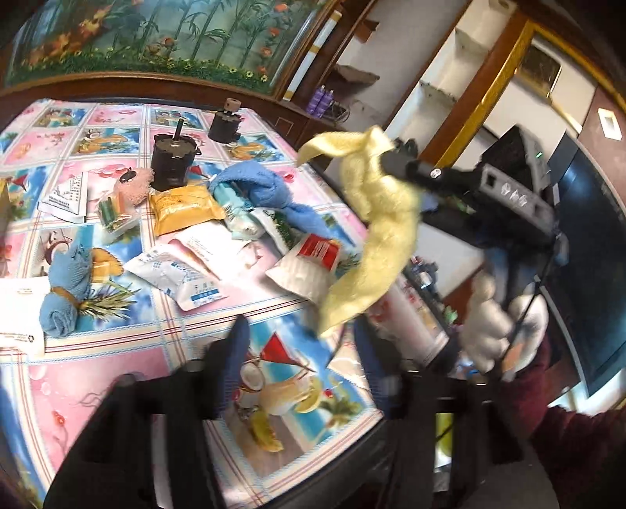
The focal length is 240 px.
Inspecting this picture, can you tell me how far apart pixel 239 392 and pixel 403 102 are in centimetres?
147.9

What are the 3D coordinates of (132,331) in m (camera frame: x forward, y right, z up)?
(0.151, -0.134, -0.059)

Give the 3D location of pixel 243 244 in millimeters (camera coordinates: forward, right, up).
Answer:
(268, -65, 15)

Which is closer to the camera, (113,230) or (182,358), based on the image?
(182,358)

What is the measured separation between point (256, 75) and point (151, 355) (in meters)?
1.565

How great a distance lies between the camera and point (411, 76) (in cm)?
116.1

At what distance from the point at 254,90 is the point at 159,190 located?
4.403 feet

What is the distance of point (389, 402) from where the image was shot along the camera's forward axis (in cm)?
6.9

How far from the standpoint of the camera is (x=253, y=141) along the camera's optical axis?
0.510m

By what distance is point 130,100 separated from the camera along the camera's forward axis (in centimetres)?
41.8

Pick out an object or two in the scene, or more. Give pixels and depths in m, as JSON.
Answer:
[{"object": "patterned tablecloth", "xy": [117, 368], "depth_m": 0.125}]

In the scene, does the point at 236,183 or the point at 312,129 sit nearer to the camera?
the point at 236,183

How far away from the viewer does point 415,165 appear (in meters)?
0.142

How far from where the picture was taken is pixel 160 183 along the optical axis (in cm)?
26.0

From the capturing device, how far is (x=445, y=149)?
41.09 inches

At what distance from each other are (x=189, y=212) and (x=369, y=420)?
28.4 centimetres

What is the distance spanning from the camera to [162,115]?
43.7 cm

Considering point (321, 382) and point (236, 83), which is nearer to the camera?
point (321, 382)
